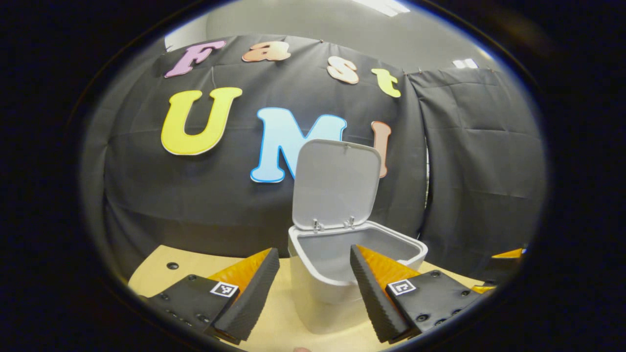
Distance of the bin at column 337, row 283 from the lens, in m? Digits only.
0.141
How distant is pixel column 301, row 88 from pixel column 215, row 173, in m? Digits only.
0.553
How far is pixel column 378, row 242 from where the picture was taken, in m? Digits only.
0.332
Need depth of pixel column 218, row 257 from the camera. In m, please. Digits only.
0.487
how much further back is pixel column 195, row 134 compared to pixel column 350, row 151
In m, please. Digits only.
0.112
What's the range from the camera to pixel column 190, row 251, in m? Digits only.
0.464
